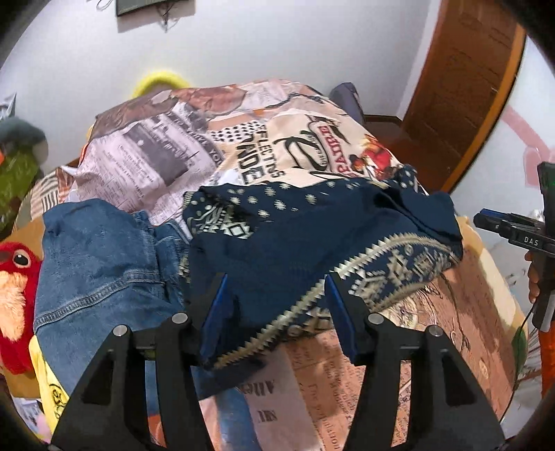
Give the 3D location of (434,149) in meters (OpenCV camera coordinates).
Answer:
(1.438, -0.686, 1.468)

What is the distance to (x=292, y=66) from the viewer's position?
1072 mm

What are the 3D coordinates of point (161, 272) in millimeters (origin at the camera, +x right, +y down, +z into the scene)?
(-119, 49, 192)

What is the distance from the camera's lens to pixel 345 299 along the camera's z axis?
8.7 cm

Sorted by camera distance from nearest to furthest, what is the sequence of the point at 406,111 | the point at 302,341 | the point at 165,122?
the point at 302,341
the point at 165,122
the point at 406,111

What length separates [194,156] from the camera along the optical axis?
37.6 cm

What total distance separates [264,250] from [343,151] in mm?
353

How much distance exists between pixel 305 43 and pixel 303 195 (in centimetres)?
128.6

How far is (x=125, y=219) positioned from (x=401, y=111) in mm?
2341

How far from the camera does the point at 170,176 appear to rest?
0.343 metres

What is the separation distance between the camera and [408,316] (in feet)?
0.712

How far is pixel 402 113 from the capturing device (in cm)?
167.0

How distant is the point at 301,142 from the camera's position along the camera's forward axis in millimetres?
406

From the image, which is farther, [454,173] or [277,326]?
[454,173]

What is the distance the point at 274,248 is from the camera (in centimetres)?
19.7

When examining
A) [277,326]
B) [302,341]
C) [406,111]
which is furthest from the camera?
[406,111]

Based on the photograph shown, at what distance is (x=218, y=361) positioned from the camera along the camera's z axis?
6.01 inches

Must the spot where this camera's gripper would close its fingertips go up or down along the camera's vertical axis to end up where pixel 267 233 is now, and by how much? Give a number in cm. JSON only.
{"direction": "up", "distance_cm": 2.6}

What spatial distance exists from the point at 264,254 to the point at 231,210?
0.097 m

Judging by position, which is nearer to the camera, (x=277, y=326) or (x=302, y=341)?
(x=277, y=326)

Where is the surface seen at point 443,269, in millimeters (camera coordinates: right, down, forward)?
(258, 70, 252)

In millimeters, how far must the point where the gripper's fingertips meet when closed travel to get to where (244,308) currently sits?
53

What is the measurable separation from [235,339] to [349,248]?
0.134 metres

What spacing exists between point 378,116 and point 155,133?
1.985 metres

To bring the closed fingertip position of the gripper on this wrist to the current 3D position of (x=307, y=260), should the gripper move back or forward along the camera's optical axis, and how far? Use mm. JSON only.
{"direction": "forward", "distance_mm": 63}

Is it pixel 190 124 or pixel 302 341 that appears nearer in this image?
pixel 302 341

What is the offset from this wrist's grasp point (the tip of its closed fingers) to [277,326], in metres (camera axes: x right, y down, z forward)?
(0.000, 0.048, 0.029)
